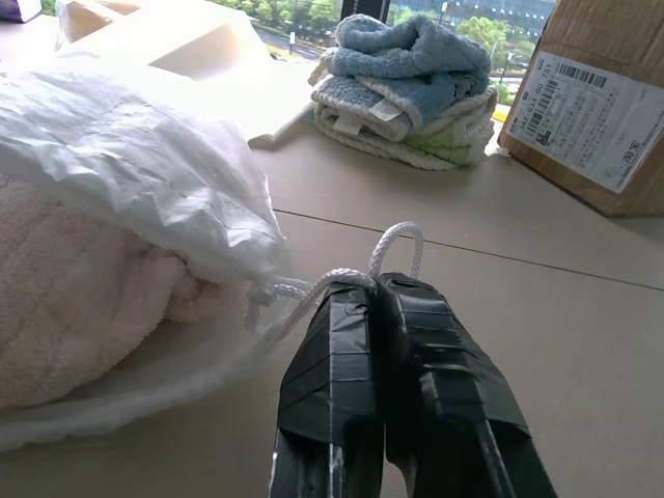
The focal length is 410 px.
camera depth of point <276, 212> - 22.9 centimeters
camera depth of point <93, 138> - 10.7 centimeters
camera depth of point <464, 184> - 29.9 centimeters
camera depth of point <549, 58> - 31.2 centimeters
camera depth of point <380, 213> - 24.7 centimeters
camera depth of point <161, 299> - 12.6 centimeters
